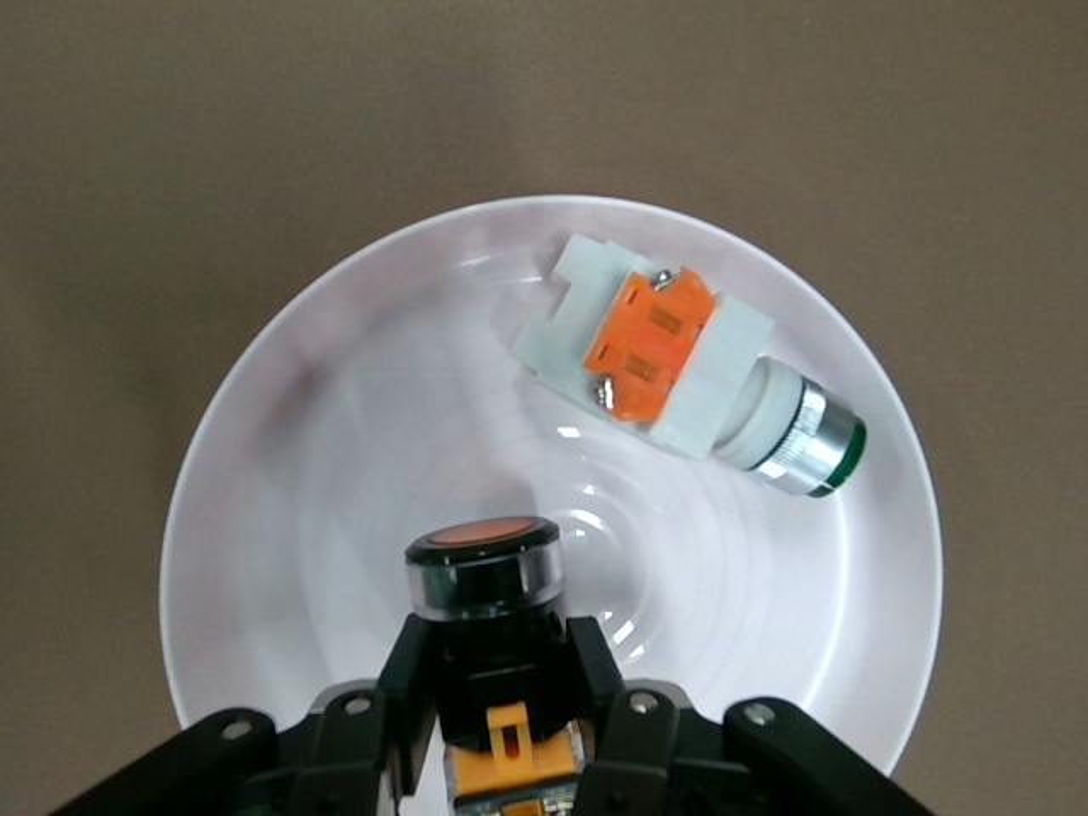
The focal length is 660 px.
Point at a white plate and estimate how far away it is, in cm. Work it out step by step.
Position in the image: (379, 420)
Opposite edges: (191, 447), (932, 497)
Span in the image = √((932 − 191)² + (497 − 447)²) = 743 px
Physical span ≈ 17.5 cm
Depth = focal length × physical span / span in the image = 660 × 17.5 / 743 = 15.5 cm
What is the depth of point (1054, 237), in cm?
18.4
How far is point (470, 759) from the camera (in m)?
0.133
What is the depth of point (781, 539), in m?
0.174
